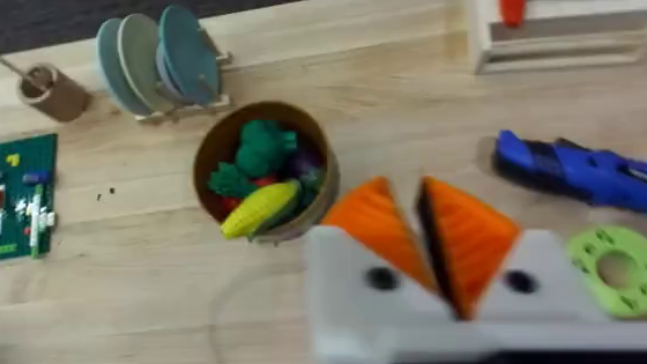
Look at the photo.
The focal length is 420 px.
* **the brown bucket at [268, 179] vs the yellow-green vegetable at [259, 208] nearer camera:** The yellow-green vegetable
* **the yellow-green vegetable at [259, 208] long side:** 8.7 cm
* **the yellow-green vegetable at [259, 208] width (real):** 3.0 cm
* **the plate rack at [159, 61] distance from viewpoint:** 47.3 cm
